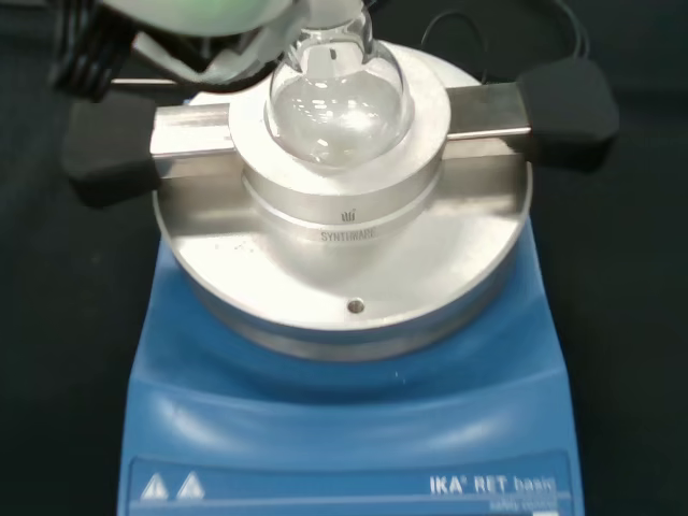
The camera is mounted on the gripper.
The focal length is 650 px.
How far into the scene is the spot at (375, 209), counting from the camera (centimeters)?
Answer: 23.0cm
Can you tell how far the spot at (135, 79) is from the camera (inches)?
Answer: 16.2in
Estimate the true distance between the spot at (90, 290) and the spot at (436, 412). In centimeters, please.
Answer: 18.7cm
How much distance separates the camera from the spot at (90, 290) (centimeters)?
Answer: 32.7cm
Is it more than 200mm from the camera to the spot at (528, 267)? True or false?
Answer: true
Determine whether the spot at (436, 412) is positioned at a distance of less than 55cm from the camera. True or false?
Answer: true
